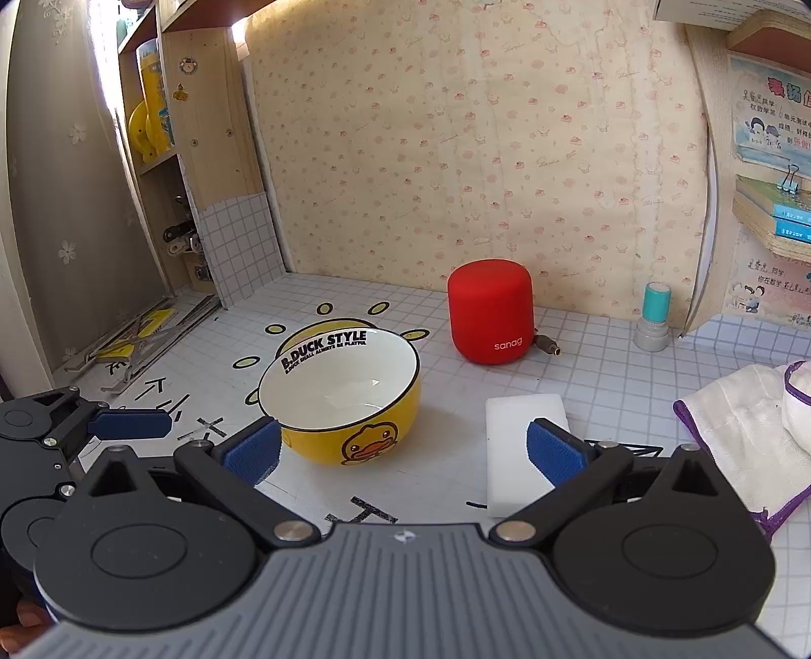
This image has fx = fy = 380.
Q1. How far do you reckon the bowl at [342, 392] is from the white sponge block at [516, 483]?
A1. 0.158 m

Q2. Teleop here, how wide is the red speaker so I can set the jaws?
A2. 0.076 m

Q3. Which of these two is further from the camera: the red speaker, the white sponge block?
A3. The red speaker

